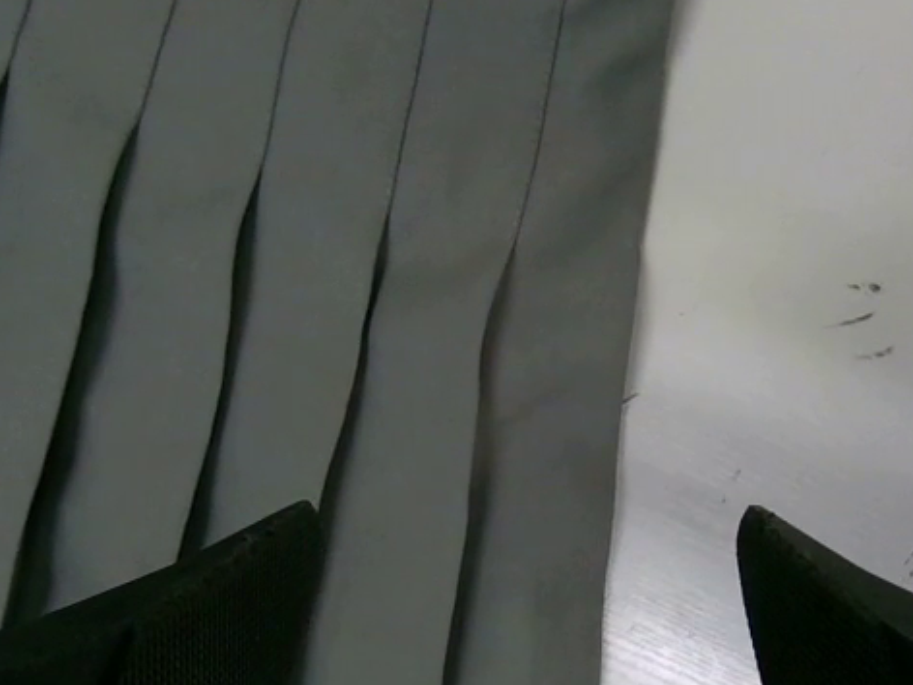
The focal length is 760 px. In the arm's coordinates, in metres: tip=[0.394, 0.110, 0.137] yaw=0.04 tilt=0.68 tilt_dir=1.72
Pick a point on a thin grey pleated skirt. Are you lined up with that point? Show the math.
Thin grey pleated skirt: pixel (283, 233)
Spot straight below the gripper: (573, 410)
Error right in the image ≈ -0.097 m
Error up in the image ≈ 0.060 m
Image right, in the arm's axes = (cos(yaw), sin(yaw)) = (cos(0.04), sin(0.04)) = (0.999, 0.040)
Image up, in the arm's axes = (-sin(yaw), cos(yaw)) = (-0.040, 0.999)
Move = error right * image right + error up * image up = -0.097 * (0.999, 0.040) + 0.060 * (-0.040, 0.999) = (-0.099, 0.056) m
Goal = tip + move = (0.394, 0.110) + (-0.099, 0.056) = (0.295, 0.166) m
Distance to move = sqrt((-0.099)^2 + 0.056^2) = 0.114 m
Lined up (within 0.02 m)? 0.114 >= 0.02, so no
